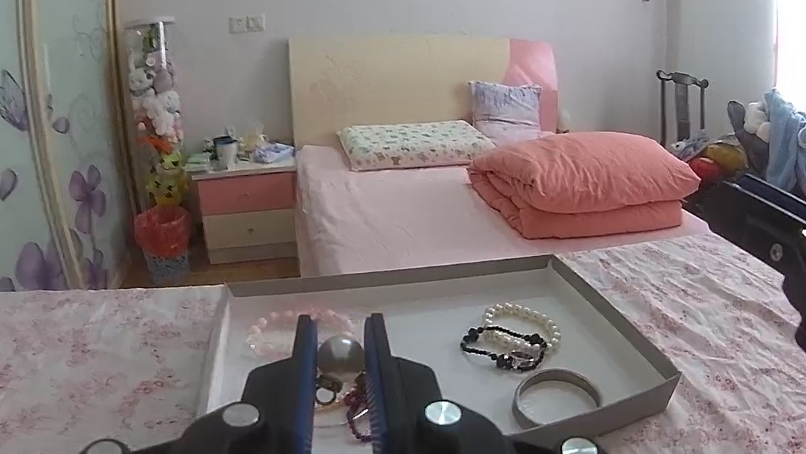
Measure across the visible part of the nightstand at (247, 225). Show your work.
Real size ≈ 46.3 cm
Endpoints: (242, 162), (251, 260)
Size in pixels = √((251 - 242)² + (260 - 162)²) = 98 px
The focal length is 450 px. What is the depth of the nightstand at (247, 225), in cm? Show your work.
Depth = focal length × real size / size in pixels = 450 × 46.3 / 98 = 212.6 cm
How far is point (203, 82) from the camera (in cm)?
210.5
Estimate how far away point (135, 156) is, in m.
2.105
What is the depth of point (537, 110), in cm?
221.7
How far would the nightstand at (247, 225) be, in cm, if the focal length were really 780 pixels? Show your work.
Depth = focal length × real size / size in pixels = 780 × 46.3 / 98 = 368.5 cm
